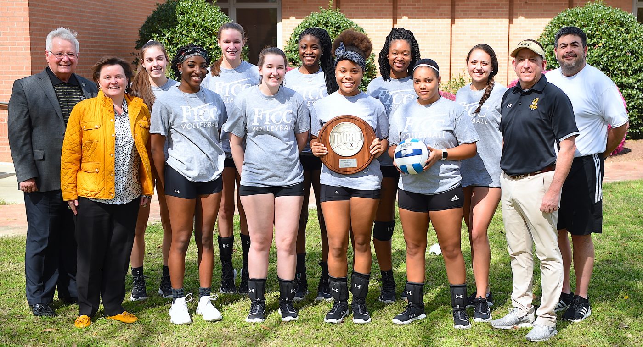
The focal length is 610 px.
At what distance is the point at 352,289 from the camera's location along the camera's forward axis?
199 inches

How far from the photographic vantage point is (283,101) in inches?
194

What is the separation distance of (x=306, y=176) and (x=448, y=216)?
4.39 feet

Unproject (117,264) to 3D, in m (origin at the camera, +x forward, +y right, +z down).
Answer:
(5.01, -1.66, 0.75)

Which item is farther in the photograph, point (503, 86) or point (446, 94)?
point (446, 94)

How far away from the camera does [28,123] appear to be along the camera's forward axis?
5008mm

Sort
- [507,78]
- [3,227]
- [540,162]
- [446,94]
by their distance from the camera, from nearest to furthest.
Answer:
1. [540,162]
2. [3,227]
3. [446,94]
4. [507,78]

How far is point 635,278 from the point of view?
608 centimetres

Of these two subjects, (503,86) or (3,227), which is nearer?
(503,86)

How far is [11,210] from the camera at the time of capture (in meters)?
8.94

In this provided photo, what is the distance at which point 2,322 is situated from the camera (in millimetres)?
5008

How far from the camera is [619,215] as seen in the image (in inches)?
338

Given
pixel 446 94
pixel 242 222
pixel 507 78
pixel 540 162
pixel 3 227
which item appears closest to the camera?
pixel 540 162

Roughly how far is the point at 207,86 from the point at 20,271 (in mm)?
2835

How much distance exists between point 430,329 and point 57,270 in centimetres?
318

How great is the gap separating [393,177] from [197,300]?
2.11 metres

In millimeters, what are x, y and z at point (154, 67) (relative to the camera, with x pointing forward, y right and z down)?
(5316, -1448, -917)

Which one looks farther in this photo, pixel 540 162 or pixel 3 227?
pixel 3 227

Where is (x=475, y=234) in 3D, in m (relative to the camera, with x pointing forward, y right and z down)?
(4.99, 1.25, 0.49)

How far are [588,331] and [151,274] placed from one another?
4.16 meters

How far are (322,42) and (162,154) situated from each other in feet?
5.41

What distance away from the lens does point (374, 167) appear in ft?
16.0

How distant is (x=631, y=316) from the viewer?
5.09 meters
